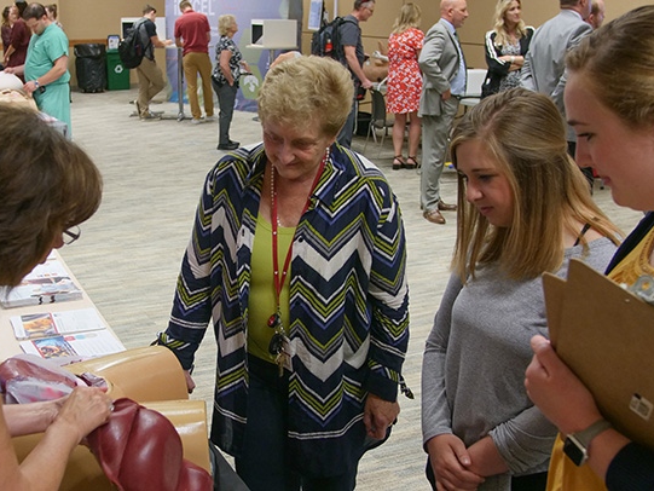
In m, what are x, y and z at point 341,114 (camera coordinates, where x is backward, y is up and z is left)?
(-1.95, 0.31, -0.03)

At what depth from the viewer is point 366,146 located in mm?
9911

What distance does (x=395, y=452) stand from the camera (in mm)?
3331

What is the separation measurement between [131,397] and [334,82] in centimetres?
85

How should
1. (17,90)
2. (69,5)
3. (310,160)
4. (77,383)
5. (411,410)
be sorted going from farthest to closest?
(69,5) > (17,90) > (411,410) > (310,160) > (77,383)

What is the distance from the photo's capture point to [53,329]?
2.53 metres

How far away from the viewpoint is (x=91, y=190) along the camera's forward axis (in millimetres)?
1270

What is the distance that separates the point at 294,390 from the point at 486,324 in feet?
1.74

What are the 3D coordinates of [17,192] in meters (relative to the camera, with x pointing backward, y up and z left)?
(-1.15, 0.08, 0.44)

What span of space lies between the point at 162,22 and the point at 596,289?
14.4 m

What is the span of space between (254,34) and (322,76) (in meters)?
10.7

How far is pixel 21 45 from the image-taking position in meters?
10.7

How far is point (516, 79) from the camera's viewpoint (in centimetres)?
738

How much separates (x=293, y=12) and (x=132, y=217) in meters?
6.47

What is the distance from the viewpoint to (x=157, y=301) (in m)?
4.84

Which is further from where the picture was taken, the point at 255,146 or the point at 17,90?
the point at 17,90

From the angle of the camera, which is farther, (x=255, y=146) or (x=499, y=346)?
(x=255, y=146)

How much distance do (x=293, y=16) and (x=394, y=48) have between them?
4.18 m

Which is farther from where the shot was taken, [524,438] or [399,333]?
[399,333]

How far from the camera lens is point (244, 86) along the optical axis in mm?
13051

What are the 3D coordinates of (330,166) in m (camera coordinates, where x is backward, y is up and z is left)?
(-1.96, 0.19, -0.01)

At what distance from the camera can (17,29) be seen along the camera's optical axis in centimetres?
1057

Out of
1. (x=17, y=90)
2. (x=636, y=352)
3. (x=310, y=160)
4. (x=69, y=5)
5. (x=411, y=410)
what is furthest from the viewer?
(x=69, y=5)
